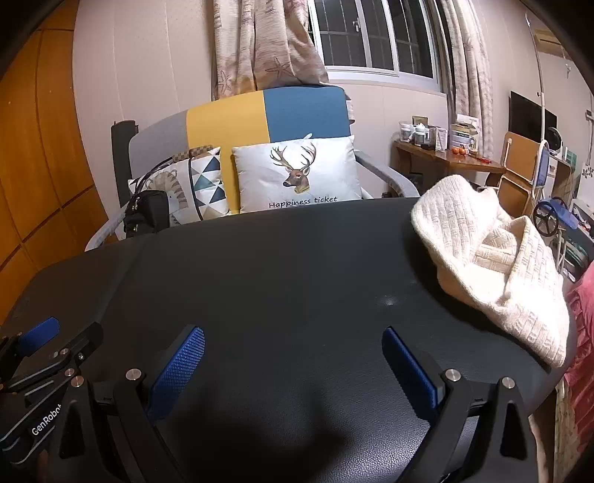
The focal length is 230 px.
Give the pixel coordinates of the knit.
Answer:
[494,253]

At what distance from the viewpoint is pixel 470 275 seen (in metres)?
0.239

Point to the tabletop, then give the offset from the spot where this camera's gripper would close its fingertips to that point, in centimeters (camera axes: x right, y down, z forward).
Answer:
(278, 268), offset (-2.2, -2.5, 24.4)

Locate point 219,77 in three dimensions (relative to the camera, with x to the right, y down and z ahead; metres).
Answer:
(-0.366, -0.932, 0.848)

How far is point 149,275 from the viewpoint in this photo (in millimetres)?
404

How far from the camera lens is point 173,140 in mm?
874

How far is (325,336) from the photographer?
26.4cm

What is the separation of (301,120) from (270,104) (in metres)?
0.159

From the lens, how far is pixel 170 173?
83.5cm

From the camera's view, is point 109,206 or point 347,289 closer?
point 347,289

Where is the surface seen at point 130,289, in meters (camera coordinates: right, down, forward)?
(-0.325, 0.057, 0.378)

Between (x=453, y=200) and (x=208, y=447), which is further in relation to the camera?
(x=453, y=200)

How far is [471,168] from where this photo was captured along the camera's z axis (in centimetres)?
76.9

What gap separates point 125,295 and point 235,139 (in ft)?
2.629

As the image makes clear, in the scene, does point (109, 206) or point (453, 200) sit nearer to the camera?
point (453, 200)

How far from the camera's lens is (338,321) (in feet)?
0.913

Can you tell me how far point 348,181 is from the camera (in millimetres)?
887

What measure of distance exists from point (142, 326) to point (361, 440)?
1.131 ft

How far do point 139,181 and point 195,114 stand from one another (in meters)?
0.412
